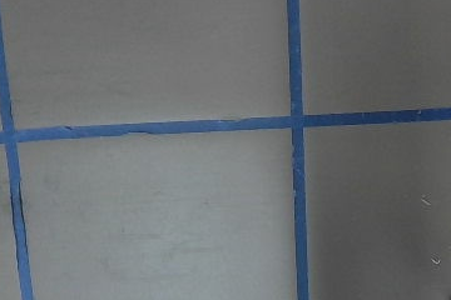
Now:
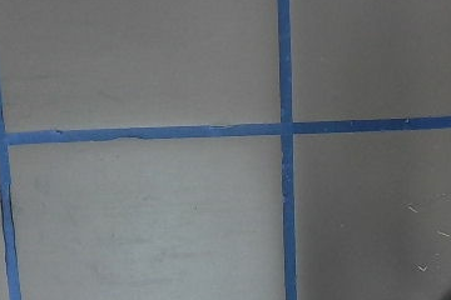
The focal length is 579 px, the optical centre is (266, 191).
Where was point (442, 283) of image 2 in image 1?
out of view
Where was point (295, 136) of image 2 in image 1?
[305, 129]
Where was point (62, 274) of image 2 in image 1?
[73, 270]
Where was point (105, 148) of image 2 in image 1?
[114, 143]
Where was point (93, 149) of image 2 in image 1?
[102, 145]
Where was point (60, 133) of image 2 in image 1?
[69, 129]
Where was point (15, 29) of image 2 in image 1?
[22, 24]
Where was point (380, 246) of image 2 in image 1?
[392, 240]
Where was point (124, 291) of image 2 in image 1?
[135, 287]
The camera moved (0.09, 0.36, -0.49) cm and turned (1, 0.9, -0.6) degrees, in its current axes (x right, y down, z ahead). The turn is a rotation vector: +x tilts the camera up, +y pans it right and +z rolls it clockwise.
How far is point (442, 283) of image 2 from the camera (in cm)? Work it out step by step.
Match in image 1: out of view, so can't triangulate
Depth ≈ 49.6 cm
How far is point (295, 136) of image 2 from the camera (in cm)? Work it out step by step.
Match in image 1: (305, 129)
Lens distortion: small
With the camera's turn undone = (305, 129) rotated by (-1, -0.9, 0.6) degrees = (296, 140)
Parallax in y = 140 - 136 = 4 px, too small to triangulate
Depth ≈ 48.5 cm
